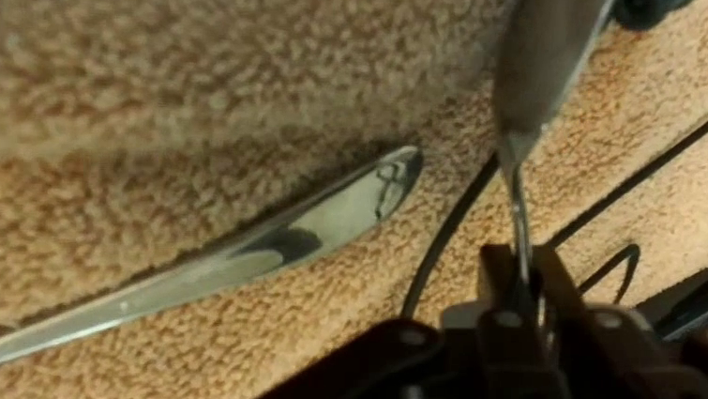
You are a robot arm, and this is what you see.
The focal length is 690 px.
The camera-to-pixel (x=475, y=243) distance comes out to 199 mm.
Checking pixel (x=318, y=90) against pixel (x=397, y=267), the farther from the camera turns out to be pixel (x=397, y=267).
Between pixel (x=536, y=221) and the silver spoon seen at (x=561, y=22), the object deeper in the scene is pixel (x=536, y=221).
